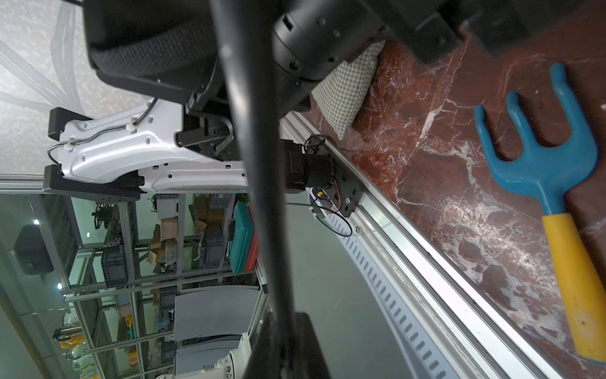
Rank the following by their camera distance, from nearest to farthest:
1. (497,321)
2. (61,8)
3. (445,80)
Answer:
(497,321) < (445,80) < (61,8)

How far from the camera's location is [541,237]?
9.31 inches

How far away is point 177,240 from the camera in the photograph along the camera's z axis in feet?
7.60

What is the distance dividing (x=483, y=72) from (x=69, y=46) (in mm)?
718

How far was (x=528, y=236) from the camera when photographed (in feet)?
0.80

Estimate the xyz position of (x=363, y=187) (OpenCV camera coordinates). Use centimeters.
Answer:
(10.3, -0.3, 42.6)

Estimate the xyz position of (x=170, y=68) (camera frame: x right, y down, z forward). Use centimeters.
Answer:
(-6.6, -5.6, 11.3)

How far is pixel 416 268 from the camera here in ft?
1.12

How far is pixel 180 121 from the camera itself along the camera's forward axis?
209 mm

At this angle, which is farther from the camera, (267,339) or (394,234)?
(394,234)

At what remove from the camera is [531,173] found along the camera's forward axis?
0.23 m

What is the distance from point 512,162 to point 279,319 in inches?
10.92

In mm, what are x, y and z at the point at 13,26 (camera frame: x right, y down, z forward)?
(-548, -288, 406)

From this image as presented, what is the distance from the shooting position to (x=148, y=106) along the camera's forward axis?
0.22 m

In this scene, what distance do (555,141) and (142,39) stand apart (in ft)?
1.05

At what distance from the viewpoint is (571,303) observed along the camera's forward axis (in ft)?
0.68

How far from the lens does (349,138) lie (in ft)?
1.51

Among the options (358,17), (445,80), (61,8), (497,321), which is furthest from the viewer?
(61,8)

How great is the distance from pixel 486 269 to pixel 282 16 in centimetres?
30.1

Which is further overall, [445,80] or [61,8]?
[61,8]

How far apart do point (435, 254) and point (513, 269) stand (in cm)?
7.7

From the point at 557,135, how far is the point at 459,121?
0.08 metres

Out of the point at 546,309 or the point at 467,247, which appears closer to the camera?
the point at 546,309
